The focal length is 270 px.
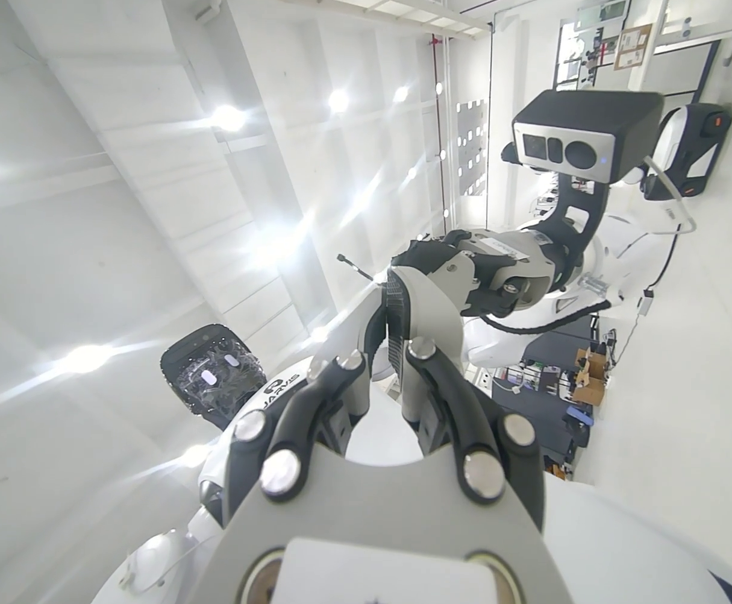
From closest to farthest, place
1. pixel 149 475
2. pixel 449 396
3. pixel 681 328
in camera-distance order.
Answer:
pixel 449 396 → pixel 681 328 → pixel 149 475

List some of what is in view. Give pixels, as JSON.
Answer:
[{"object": "zip tie", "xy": [353, 267]}]

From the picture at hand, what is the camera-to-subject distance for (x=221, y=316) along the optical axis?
435.3 centimetres

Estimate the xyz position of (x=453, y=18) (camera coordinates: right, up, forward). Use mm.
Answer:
(1789, 5743, 4879)

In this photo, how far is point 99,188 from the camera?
125.58 inches

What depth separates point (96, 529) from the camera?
3925 millimetres

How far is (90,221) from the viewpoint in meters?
3.21

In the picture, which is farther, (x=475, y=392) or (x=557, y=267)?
(x=557, y=267)

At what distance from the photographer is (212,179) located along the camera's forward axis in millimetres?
3759

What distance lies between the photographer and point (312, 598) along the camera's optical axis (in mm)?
48

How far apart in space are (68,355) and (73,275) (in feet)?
3.02

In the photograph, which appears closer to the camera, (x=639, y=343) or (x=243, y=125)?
(x=639, y=343)

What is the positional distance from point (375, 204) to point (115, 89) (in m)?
4.10

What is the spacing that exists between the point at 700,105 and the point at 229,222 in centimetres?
505.2

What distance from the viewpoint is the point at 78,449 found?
11.885 ft

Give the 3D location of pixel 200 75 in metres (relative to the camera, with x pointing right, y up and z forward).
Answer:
(-2.212, 3.087, 3.600)

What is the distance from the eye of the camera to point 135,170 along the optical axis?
3244 millimetres

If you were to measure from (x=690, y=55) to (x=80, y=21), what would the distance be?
5.73 m
